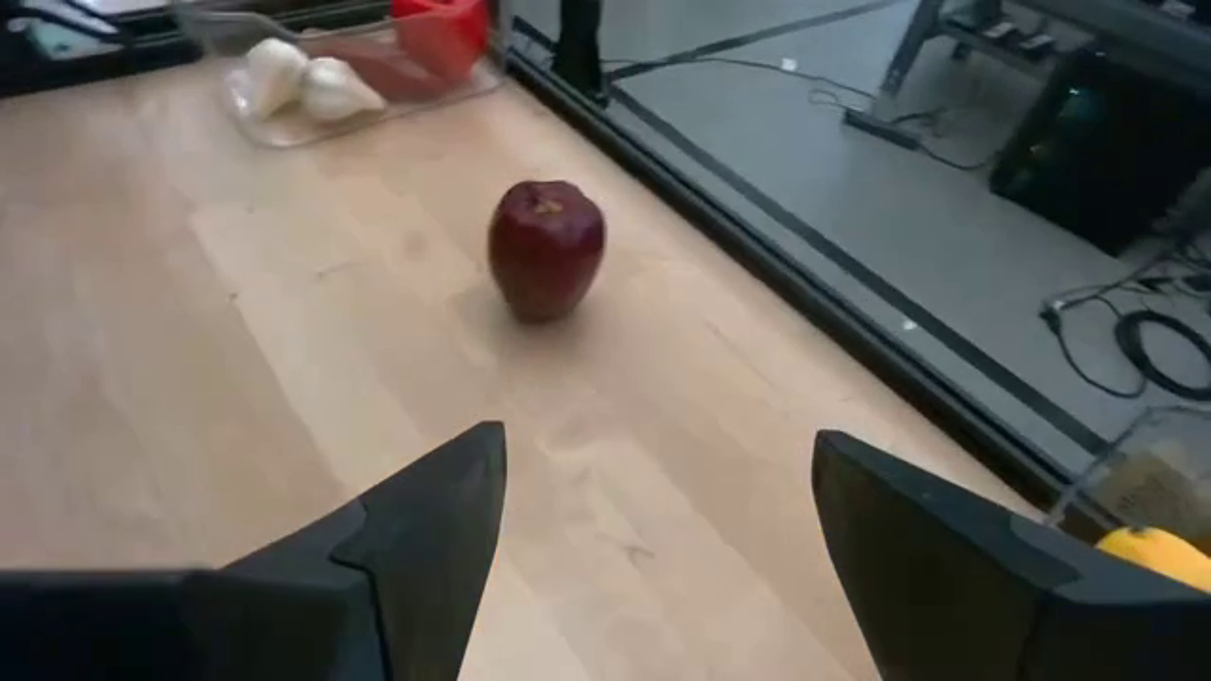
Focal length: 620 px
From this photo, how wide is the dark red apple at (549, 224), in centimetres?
Approx. 6.6 cm.
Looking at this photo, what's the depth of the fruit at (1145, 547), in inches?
Approx. 10.8 in.
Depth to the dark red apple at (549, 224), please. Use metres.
Approx. 0.337 m.
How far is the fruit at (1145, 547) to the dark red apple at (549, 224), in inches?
Approx. 12.7 in.
